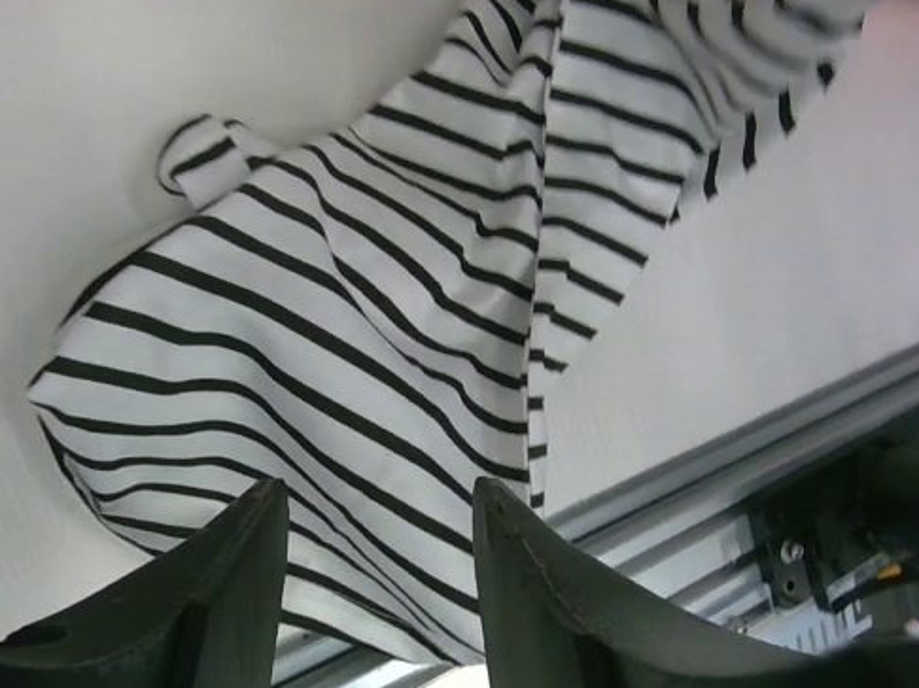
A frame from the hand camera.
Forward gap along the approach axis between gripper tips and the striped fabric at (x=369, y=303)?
Approximately 12.0 cm.

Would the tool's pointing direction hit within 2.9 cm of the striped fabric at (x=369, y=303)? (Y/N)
N.

